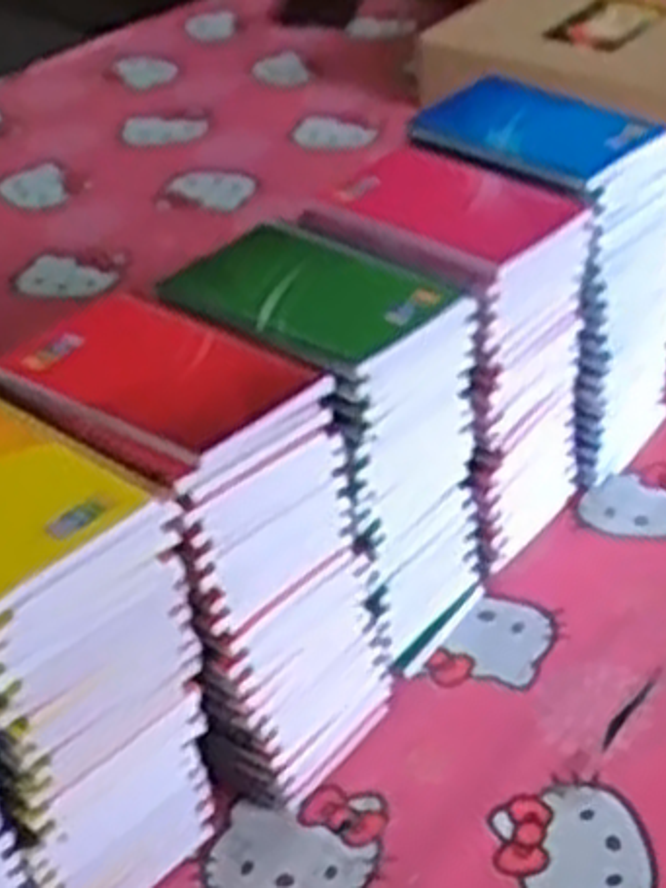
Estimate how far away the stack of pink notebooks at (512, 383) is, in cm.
83.1
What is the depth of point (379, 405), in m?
0.709
